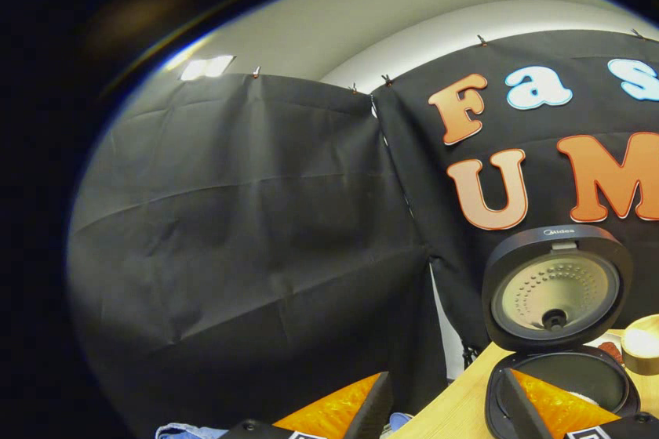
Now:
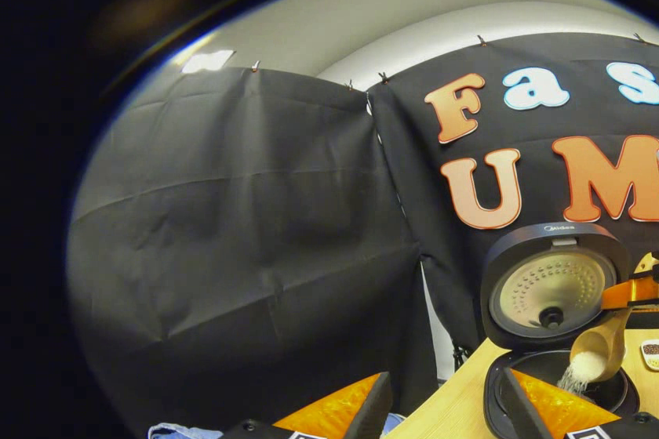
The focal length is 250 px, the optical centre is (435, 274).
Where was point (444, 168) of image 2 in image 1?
[450, 170]
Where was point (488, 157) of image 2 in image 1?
[493, 158]
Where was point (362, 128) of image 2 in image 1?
[368, 131]
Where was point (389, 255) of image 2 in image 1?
[398, 257]
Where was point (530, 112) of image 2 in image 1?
[534, 111]
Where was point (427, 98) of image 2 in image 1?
[431, 99]
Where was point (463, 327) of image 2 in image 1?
[472, 327]
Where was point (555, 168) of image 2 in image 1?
[561, 167]
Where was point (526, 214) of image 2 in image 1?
[533, 214]
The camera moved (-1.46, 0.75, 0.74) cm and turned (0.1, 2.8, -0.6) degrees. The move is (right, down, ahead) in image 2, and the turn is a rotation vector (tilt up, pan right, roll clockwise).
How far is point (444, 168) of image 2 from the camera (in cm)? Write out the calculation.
Match in image 1: (450, 170)
Lens distortion: too large to triangulate
Estimated depth ≈ 96.7 cm
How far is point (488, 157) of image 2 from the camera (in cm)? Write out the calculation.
Match in image 1: (493, 158)
Lens distortion: too large to triangulate
Estimated depth ≈ 82.0 cm
